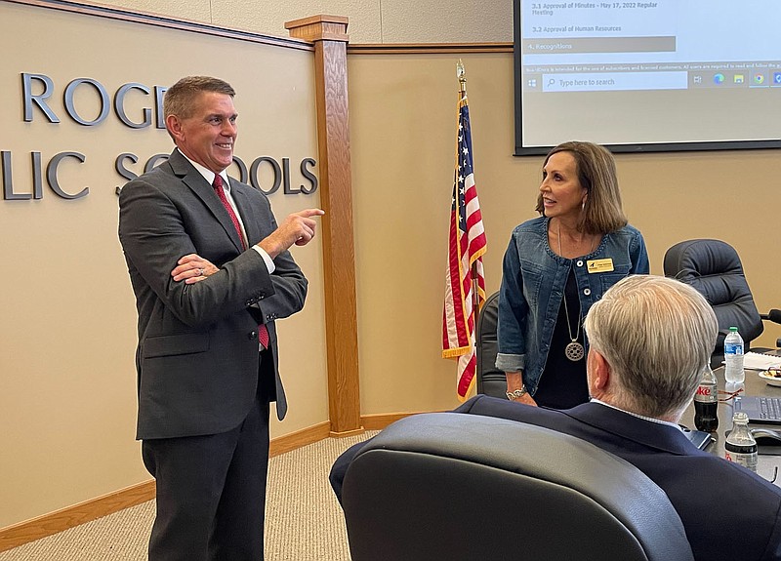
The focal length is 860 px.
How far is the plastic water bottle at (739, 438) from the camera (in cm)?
180.7
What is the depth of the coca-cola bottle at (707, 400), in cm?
210.5
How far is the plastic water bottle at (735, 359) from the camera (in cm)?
255.8
